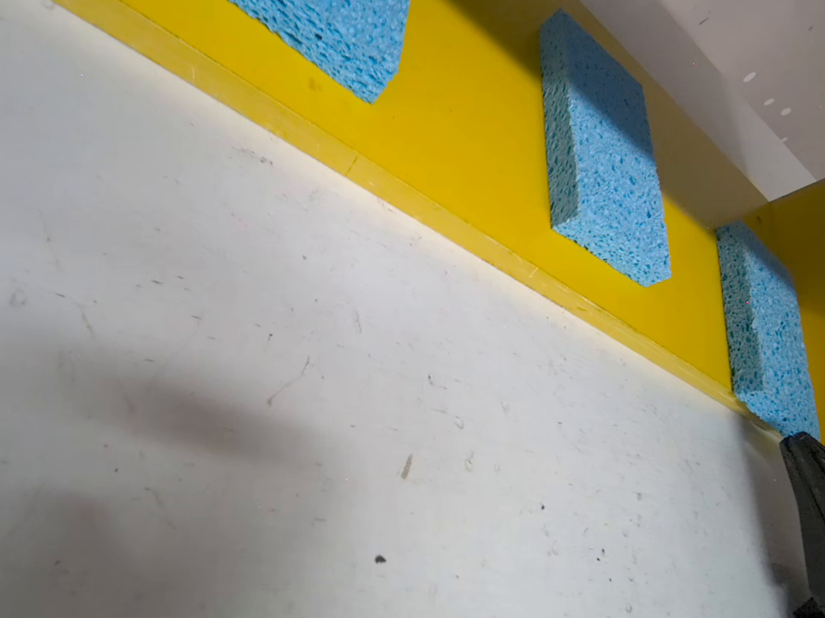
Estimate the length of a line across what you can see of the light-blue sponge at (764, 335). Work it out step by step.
True size ≈ 13.1 cm
Edges: (746, 226), (780, 432)
Size in pixels = √((780 - 746)² + (432 - 226)²) = 209 px
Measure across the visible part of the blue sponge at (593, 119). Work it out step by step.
True size ≈ 12.3 cm
Edges: (581, 28), (615, 269)
Size in pixels = √((615 - 581)² + (269 - 28)²) = 243 px
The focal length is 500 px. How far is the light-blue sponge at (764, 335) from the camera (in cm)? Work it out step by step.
Depth = focal length × true size / size in pixels = 500 × 13.1 / 209 = 31.3 cm
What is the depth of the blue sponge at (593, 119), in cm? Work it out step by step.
Depth = focal length × true size / size in pixels = 500 × 12.3 / 243 = 25.3 cm
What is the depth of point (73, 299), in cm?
12.3
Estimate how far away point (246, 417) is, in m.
0.140
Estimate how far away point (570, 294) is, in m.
0.226
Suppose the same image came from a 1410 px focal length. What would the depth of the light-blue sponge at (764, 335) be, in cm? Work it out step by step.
Depth = focal length × true size / size in pixels = 1410 × 13.1 / 209 = 88.4 cm
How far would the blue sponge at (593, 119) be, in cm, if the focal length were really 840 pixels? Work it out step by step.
Depth = focal length × true size / size in pixels = 840 × 12.3 / 243 = 42.5 cm
